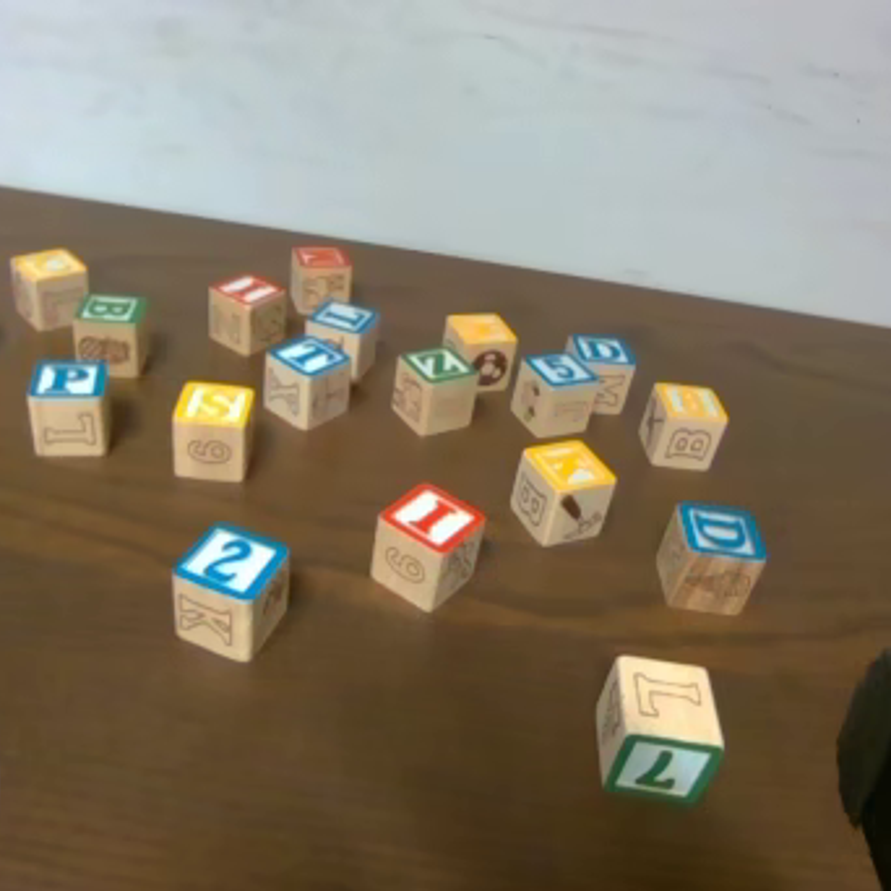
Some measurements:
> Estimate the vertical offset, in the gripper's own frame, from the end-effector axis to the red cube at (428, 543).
8.0 cm down.
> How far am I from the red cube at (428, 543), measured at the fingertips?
20.8 cm.
